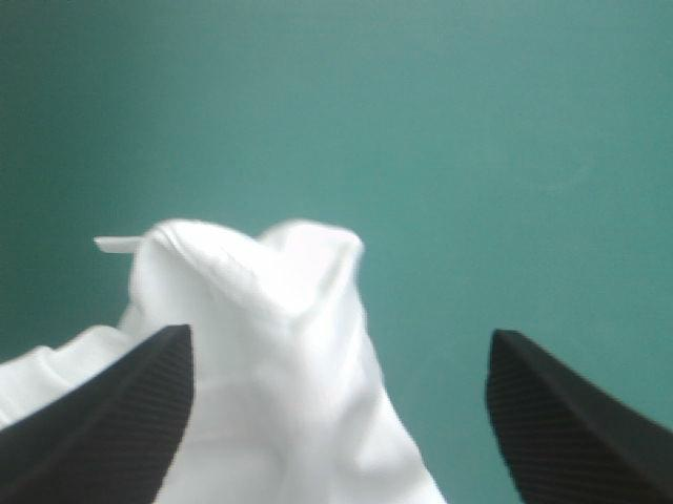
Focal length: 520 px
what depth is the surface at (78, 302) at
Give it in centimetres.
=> Along the camera's viewing axis, the surface at (78, 302) is 22.3 cm out.
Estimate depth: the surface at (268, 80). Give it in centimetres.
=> The surface at (268, 80) sits 27.3 cm from the camera.
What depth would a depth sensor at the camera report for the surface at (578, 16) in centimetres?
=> The surface at (578, 16) appears at a camera distance of 31.8 cm.
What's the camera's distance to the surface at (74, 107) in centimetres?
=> The z-distance from the camera to the surface at (74, 107) is 25.3 cm.
